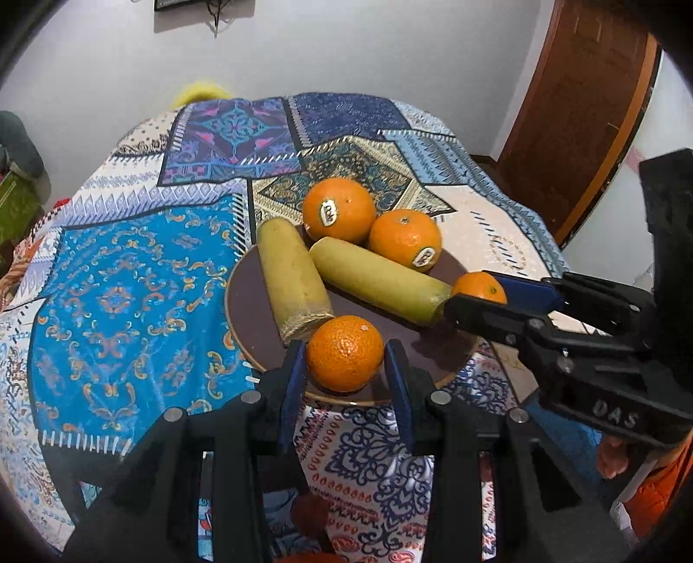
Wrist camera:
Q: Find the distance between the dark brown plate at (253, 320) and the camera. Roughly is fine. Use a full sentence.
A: In this image, the depth of the dark brown plate at (253, 320) is roughly 0.16 meters.
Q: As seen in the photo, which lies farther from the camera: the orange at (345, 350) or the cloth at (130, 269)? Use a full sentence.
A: Comparing how far the orange at (345, 350) and the cloth at (130, 269) are from the camera, the farther is the cloth.
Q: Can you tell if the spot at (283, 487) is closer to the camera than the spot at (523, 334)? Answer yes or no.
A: no
